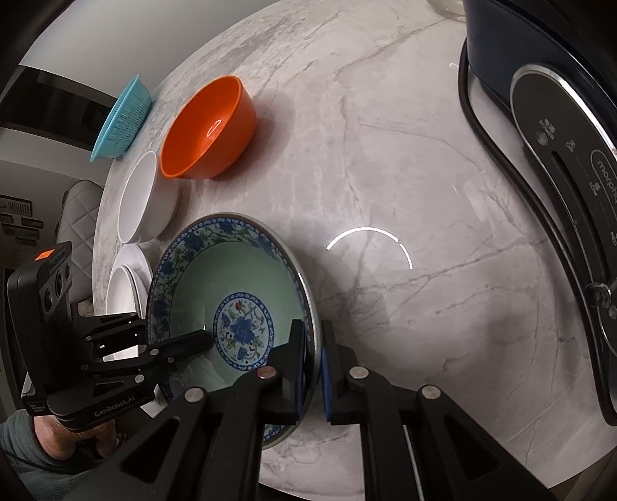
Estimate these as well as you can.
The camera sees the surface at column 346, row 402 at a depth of 70 mm.
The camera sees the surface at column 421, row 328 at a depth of 124 mm.
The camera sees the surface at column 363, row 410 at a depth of 66 mm.
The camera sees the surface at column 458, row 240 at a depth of 118 mm.
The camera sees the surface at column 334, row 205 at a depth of 155 mm.
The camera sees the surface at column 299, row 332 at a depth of 109 mm.
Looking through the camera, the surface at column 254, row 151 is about 195 mm away.
